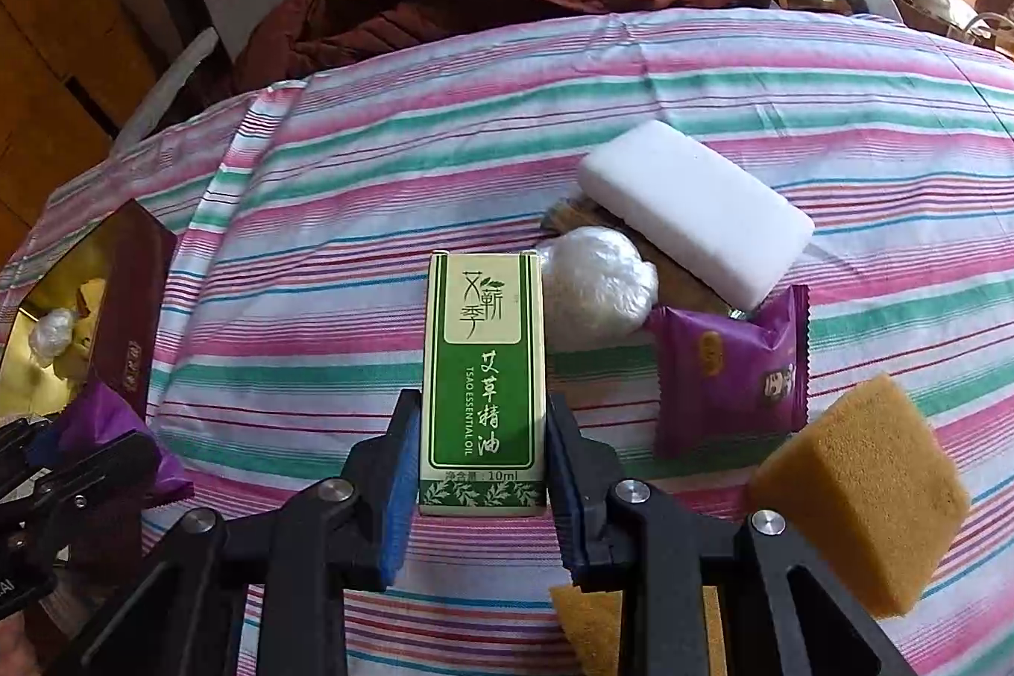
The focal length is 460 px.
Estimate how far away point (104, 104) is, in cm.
90.8
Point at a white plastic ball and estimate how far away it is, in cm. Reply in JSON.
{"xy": [595, 287], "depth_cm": 16.3}
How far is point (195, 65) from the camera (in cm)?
79.5
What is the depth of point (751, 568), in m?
0.06
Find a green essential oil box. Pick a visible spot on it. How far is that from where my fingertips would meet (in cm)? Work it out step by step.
Where the fingertips would meet: at (483, 409), depth ≈ 12.9 cm
Green essential oil box: at (483, 373), depth ≈ 11.2 cm
Forward = object depth − fingertip depth = 11.2 − 12.9 = -1.7 cm
Right of the fingertips ≈ 0.0 cm
Down from the fingertips ≈ -1.4 cm
Distance = √(forward² + right² + down²) = √((-1.7)² + 0.0² + (-1.4)²) = 2.2 cm
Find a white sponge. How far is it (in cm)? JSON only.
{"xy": [696, 209], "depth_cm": 16.6}
